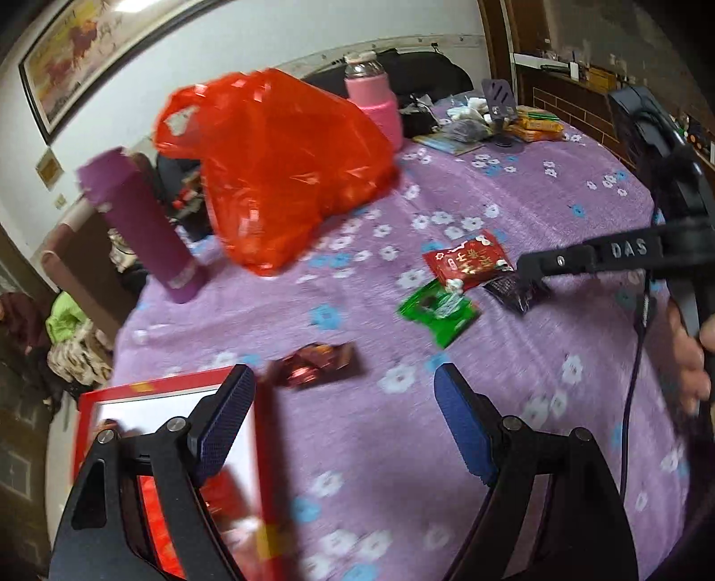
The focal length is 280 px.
- The purple flowered cloth at (402,447) — depth, in mm?
- About 159 mm
- Order the orange bag at (277,170) and the surface at (576,349) by distance to the camera: which is closest?
- The surface at (576,349)
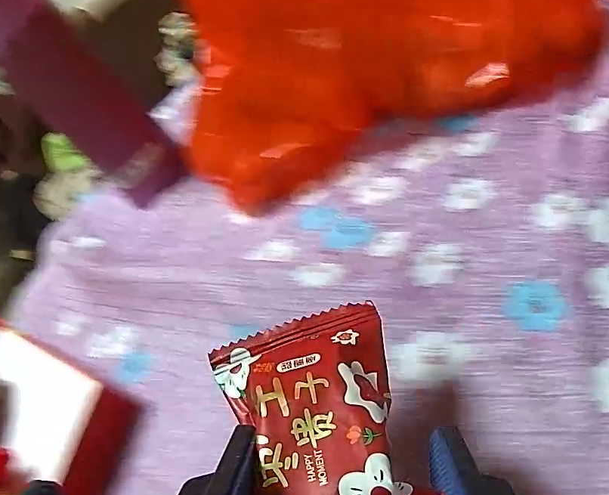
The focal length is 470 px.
- The red box at (44,403) — depth, in mm?
- About 246 mm
- Order the red snack packet at (326,439) and the surface at (293,309) by distance to the camera: which is closest?
- The red snack packet at (326,439)
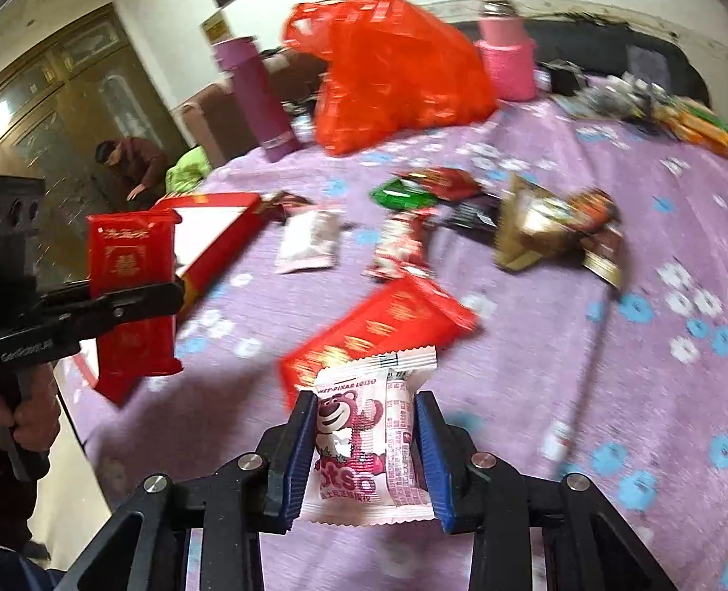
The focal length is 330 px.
- The pink bear-print packet at (361,444) — depth, in mm?
- About 103 mm
- Order the surface at (433,530) and the person at (133,164) by distance to the camera: which is closest?
- The surface at (433,530)
